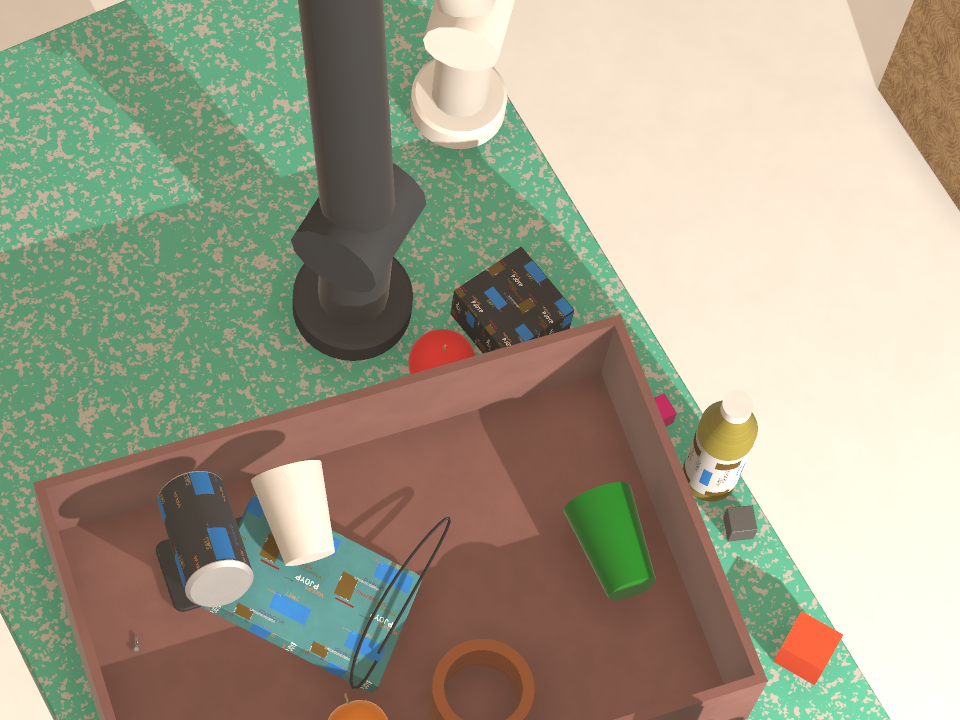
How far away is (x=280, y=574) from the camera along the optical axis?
269.1 centimetres

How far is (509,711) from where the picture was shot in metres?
2.716

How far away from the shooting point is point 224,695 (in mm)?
2701

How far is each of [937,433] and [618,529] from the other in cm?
120.8

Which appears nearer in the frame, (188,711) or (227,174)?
(188,711)

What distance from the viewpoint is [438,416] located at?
2.828 meters

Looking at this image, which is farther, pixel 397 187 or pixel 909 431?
pixel 909 431

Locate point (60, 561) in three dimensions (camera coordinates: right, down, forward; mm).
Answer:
(-394, 189, 2621)

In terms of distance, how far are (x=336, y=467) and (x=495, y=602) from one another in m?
0.212

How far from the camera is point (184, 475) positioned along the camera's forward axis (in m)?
2.671

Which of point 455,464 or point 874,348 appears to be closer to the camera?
point 455,464

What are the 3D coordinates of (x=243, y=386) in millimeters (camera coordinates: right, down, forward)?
(-241, 27, 2841)

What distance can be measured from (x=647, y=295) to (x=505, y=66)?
16.14 inches

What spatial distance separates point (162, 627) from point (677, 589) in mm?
511

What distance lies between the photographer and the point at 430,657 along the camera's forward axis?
273.3cm

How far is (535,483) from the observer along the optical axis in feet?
9.245

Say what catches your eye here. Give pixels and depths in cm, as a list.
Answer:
- can [205, 539]: 261.9 cm
- box [321, 602]: 269.4 cm

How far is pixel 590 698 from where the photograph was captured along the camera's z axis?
272.8 cm
